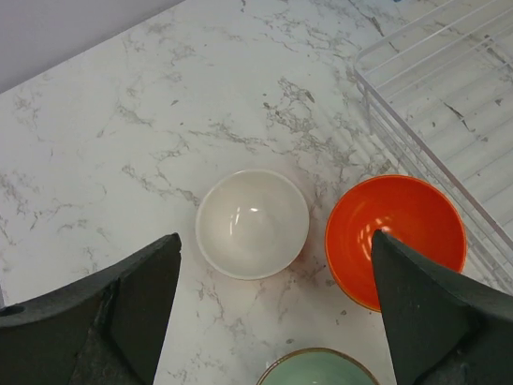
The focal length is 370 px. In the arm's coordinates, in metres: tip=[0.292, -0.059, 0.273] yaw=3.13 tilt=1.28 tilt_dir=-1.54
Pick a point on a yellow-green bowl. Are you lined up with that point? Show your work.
Yellow-green bowl: at (320, 382)
Going straight down, the gripper lands at: (313, 307)
Error right in the picture ~ 0.005 m
Error up in the picture ~ -0.070 m
Picture right, in the arm's axes = (cos(yaw), sin(yaw)) = (cos(3.13), sin(3.13)) = (-1.000, 0.012)
Picture up, in the arm's axes = (-sin(yaw), cos(yaw)) = (-0.012, -1.000)
Move = error right * picture right + error up * picture up = 0.005 * (-1.000, 0.012) + (-0.070) * (-0.012, -1.000) = (-0.004, 0.070) m
Goal = tip + move = (0.292, -0.059) + (-0.004, 0.070) = (0.288, 0.011) m
Length of the move = sqrt((-0.004)**2 + 0.070**2) = 0.070 m
Lined up (within 0.02 m)? 0.070 >= 0.02, so no
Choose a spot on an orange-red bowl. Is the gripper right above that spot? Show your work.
Orange-red bowl: at (403, 206)
Going straight down, the gripper lands at: (313, 307)
Error right in the picture ~ 0.087 m
Error up in the picture ~ 0.075 m
Picture right, in the arm's axes = (cos(yaw), sin(yaw)) = (cos(3.13), sin(3.13)) = (-1.000, 0.012)
Picture up, in the arm's axes = (-sin(yaw), cos(yaw)) = (-0.012, -1.000)
Move = error right * picture right + error up * picture up = 0.087 * (-1.000, 0.012) + 0.075 * (-0.012, -1.000) = (-0.088, -0.074) m
Goal = tip + move = (0.292, -0.059) + (-0.088, -0.074) = (0.204, -0.133) m
Length of the move = sqrt((-0.088)**2 + (-0.074)**2) = 0.115 m
Lined up (within 0.02 m)? 0.115 >= 0.02, so no
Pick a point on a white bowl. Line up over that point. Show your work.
White bowl: at (253, 215)
Going straight down, the gripper lands at: (313, 307)
Error right in the picture ~ -0.062 m
Error up in the picture ~ 0.098 m
Picture right, in the arm's axes = (cos(yaw), sin(yaw)) = (cos(3.13), sin(3.13)) = (-1.000, 0.012)
Picture up, in the arm's axes = (-sin(yaw), cos(yaw)) = (-0.012, -1.000)
Move = error right * picture right + error up * picture up = -0.062 * (-1.000, 0.012) + 0.098 * (-0.012, -1.000) = (0.061, -0.099) m
Goal = tip + move = (0.292, -0.059) + (0.061, -0.099) = (0.353, -0.158) m
Length of the move = sqrt(0.061**2 + (-0.099)**2) = 0.116 m
Lined up before moving (within 0.02 m)? 0.116 >= 0.02, so no
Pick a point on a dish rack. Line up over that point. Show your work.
Dish rack: at (465, 89)
Going straight down, the gripper lands at: (313, 307)
Error right in the picture ~ 0.203 m
Error up in the picture ~ 0.258 m
Picture right, in the arm's axes = (cos(yaw), sin(yaw)) = (cos(3.13), sin(3.13)) = (-1.000, 0.012)
Picture up, in the arm's axes = (-sin(yaw), cos(yaw)) = (-0.012, -1.000)
Move = error right * picture right + error up * picture up = 0.203 * (-1.000, 0.012) + 0.258 * (-0.012, -1.000) = (-0.206, -0.256) m
Goal = tip + move = (0.292, -0.059) + (-0.206, -0.256) = (0.086, -0.315) m
Length of the move = sqrt((-0.206)**2 + (-0.256)**2) = 0.329 m
Lined up before moving (within 0.02 m)? 0.329 >= 0.02, so no
